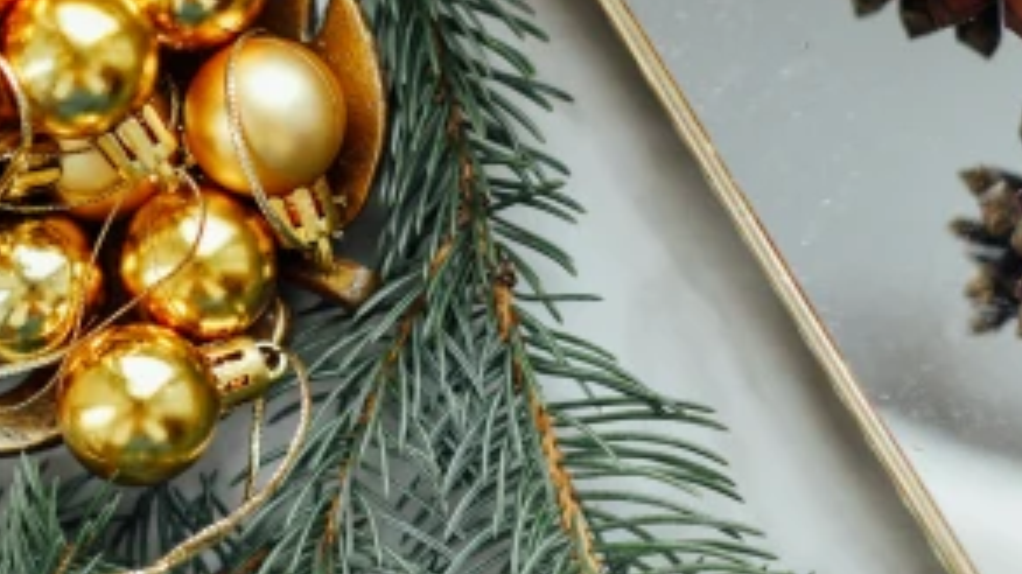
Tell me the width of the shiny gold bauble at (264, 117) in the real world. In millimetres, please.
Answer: 23 mm
